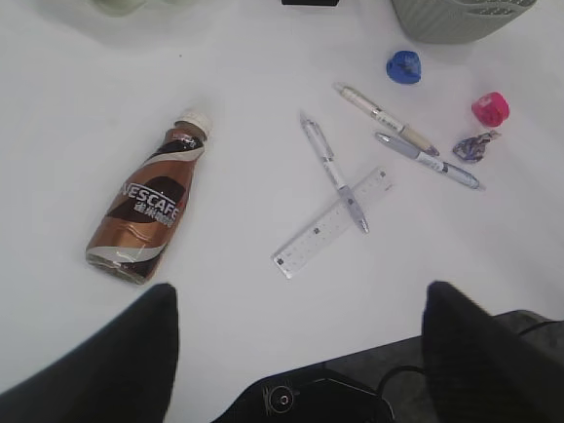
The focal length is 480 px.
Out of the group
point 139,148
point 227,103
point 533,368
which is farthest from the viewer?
point 227,103

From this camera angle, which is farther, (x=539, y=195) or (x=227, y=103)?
(x=539, y=195)

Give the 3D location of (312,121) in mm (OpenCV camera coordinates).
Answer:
(33, -99, 520)

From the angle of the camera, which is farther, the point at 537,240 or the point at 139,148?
the point at 537,240

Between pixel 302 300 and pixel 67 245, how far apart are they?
22.1 cm

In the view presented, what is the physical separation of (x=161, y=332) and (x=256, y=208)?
1.246 ft

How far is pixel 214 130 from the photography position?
492mm

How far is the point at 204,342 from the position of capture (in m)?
0.441

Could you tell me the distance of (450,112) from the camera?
586 millimetres

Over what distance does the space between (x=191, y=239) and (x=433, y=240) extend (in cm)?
26.6

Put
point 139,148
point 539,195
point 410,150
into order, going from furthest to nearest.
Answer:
1. point 539,195
2. point 410,150
3. point 139,148

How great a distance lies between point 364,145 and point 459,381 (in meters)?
0.458

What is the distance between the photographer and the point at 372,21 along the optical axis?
0.587 metres

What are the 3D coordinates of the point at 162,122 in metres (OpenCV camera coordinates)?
(-0.120, -0.089, 0.479)

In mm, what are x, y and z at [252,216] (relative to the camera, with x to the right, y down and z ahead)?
(-29, 5, 482)

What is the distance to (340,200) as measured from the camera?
0.510m

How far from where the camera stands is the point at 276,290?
1.543 ft

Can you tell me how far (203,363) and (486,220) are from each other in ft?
1.168

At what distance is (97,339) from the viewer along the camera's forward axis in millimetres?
92

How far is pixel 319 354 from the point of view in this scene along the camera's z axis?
467 millimetres

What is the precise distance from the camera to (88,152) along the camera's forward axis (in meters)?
0.451

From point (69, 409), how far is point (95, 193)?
0.402 meters

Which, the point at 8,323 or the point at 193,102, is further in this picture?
the point at 193,102
